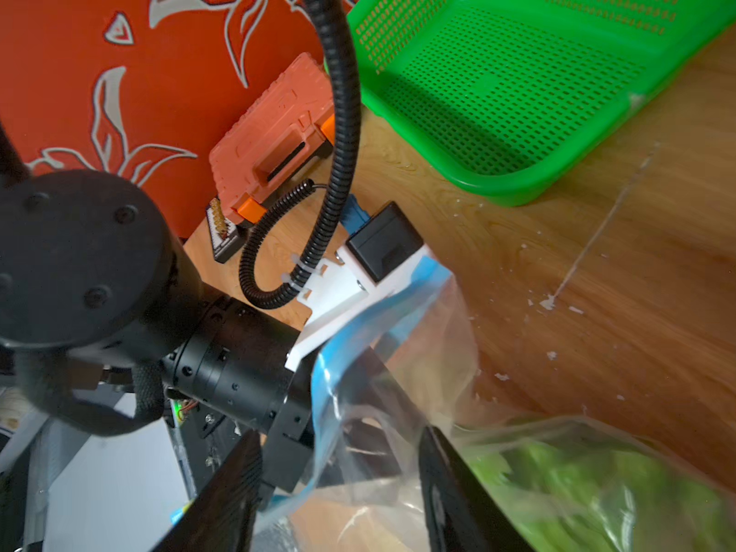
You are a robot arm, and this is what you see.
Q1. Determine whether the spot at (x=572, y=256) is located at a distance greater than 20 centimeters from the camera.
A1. yes

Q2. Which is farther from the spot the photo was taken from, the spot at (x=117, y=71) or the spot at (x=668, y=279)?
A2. the spot at (x=117, y=71)

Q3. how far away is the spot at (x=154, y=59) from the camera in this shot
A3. 48 centimeters

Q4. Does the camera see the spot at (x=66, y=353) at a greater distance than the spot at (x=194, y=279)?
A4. no

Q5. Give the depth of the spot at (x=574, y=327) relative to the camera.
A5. 29 centimeters

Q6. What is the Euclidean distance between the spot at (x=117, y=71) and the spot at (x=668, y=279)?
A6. 74 centimeters

